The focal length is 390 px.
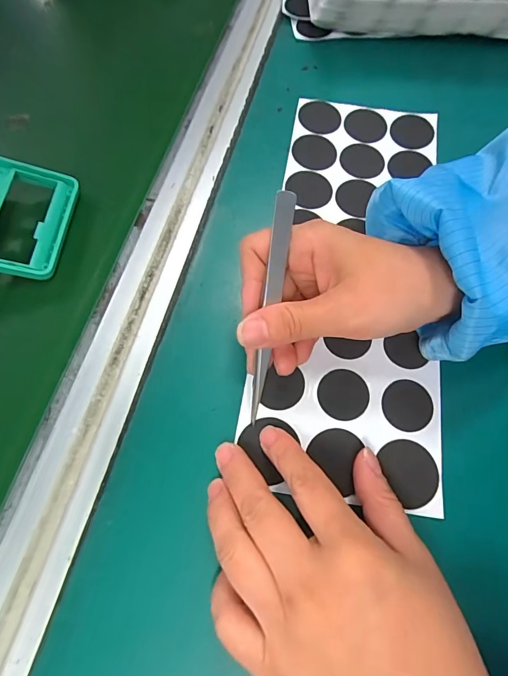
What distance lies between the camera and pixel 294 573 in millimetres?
154

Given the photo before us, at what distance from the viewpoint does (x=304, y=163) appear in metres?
0.292

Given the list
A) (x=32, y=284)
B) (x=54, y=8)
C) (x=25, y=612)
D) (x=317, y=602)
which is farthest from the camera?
(x=54, y=8)

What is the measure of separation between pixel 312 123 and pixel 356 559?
301 millimetres

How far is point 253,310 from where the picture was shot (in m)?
0.196

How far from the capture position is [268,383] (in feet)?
0.749

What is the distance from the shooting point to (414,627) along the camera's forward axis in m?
0.139

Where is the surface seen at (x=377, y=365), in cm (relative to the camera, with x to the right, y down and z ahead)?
(7.6, 1.7, 23.2)

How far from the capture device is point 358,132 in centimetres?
30.6

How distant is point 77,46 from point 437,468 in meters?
0.699

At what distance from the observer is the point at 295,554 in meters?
0.158

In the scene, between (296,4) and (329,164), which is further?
(296,4)

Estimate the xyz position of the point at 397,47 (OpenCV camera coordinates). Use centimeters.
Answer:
(13.7, -27.7, 35.5)

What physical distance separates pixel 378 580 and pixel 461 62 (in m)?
0.428

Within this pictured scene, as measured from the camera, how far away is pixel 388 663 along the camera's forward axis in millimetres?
136

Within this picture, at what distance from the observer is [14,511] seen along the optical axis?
216 millimetres

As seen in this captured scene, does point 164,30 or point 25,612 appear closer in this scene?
point 25,612

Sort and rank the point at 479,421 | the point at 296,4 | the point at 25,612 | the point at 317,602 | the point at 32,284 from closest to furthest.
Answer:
the point at 317,602 < the point at 25,612 < the point at 479,421 < the point at 32,284 < the point at 296,4

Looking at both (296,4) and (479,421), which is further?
(296,4)

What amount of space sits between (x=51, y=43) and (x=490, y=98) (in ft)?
1.908

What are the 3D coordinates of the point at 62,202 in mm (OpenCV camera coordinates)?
(-131, -94, 279)

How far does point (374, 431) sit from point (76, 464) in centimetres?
16.2

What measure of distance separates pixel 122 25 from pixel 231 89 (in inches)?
13.87
